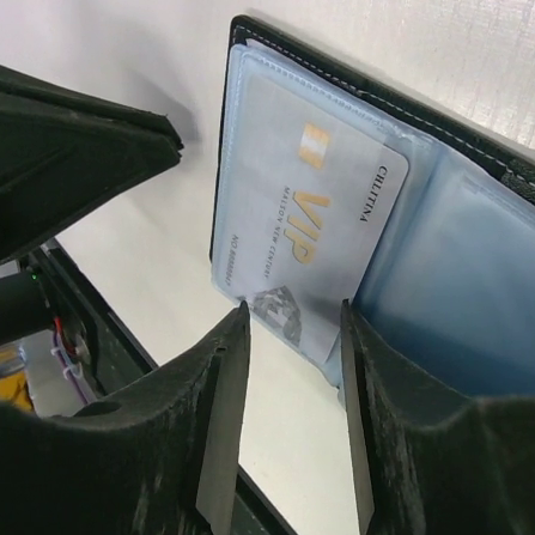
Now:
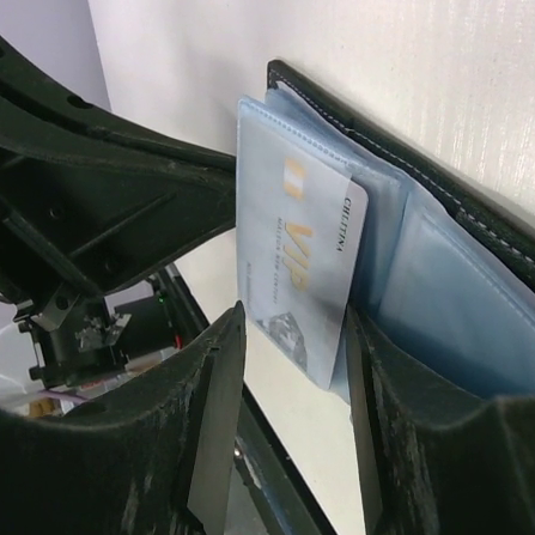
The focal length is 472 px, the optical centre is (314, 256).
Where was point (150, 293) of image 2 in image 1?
[16, 270]
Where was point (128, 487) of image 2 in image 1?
on the gripper
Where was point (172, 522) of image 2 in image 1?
on the gripper
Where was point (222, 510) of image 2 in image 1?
on the gripper
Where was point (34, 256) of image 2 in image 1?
out of view
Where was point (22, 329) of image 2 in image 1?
out of view
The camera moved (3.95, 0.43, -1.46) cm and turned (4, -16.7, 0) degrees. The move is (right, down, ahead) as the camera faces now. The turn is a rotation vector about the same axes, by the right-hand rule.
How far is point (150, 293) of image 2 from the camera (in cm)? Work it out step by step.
In image 1: (16, 270)
Lens distortion: small
With the camera's turn undone = (16, 270) rotated by (-4, 16.7, 0) degrees = (182, 300)
Disparity in x = 182 - 150 = 32 px
Pixels from centre = 182 - 314 = -132 px
Depth = (focal length · move right - pixels from centre · move ahead) / disparity = (472 · 3.95 - (-132) · (-1.46)) / 32 = (1864.4 - 192.72) / 32 = 1671.68 / 32 = 52.2 cm
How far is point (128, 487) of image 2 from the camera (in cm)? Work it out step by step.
In image 1: it moves with the camera, so can't triangulate
Estimated depth ≈ 5.6 cm
